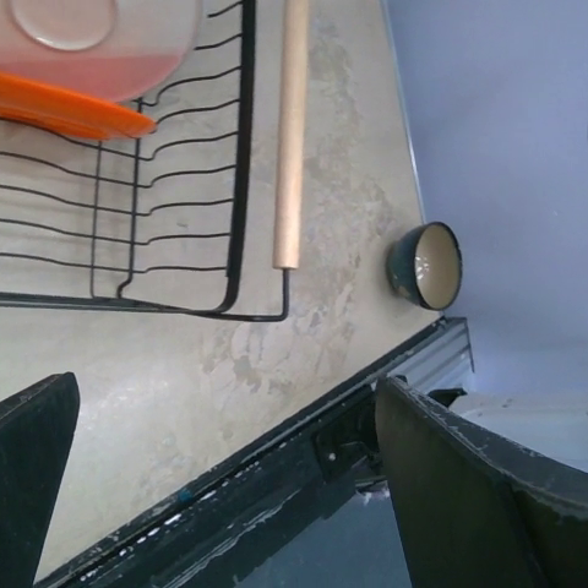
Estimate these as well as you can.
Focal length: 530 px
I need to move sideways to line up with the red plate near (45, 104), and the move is 12 cm left.
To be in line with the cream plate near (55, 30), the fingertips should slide 13 cm left.
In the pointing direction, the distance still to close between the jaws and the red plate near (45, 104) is 24 cm.
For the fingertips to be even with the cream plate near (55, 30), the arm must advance 31 cm.
